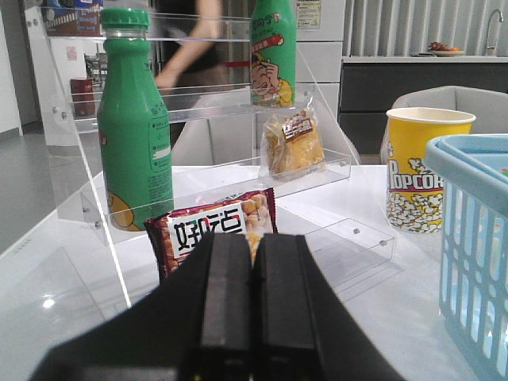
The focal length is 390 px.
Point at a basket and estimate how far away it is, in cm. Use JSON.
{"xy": [470, 162], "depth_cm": 30.6}
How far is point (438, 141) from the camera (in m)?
0.37
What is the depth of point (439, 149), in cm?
34.3
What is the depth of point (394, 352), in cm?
36.5
